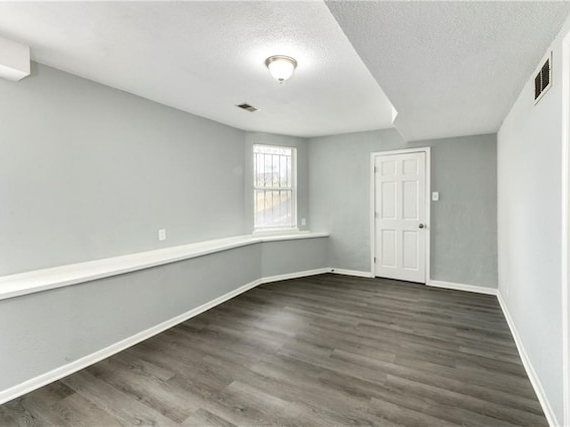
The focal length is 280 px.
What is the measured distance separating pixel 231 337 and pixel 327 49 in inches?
103

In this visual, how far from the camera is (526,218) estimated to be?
2137mm

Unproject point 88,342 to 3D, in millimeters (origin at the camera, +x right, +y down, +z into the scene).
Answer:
(-1592, 1049, 2347)

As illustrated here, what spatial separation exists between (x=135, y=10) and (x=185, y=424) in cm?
246

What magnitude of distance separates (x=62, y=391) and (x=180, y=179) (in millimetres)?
2319

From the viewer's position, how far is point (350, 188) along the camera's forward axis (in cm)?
491

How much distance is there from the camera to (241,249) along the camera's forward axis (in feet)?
13.4

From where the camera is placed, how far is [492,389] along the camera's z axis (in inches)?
75.8

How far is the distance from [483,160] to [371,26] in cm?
342

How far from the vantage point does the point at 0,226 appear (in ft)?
7.15

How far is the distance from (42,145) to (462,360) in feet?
12.7

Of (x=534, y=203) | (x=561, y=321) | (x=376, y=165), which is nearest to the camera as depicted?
(x=561, y=321)

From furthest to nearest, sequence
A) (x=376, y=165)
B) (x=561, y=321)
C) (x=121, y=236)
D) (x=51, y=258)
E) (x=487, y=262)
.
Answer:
(x=376, y=165) → (x=487, y=262) → (x=121, y=236) → (x=51, y=258) → (x=561, y=321)

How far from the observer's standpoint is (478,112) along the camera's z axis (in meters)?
2.93

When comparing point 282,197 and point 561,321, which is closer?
point 561,321

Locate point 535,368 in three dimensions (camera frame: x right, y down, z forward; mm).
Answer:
(1738, 1075, 1932)

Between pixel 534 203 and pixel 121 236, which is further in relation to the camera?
pixel 121 236

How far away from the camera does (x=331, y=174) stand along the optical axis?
5.07m

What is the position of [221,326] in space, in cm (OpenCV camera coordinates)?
(-66, 118, 299)

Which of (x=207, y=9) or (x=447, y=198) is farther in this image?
(x=447, y=198)

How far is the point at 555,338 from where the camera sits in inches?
60.3

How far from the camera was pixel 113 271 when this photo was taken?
8.17ft

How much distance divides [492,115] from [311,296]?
3014 mm
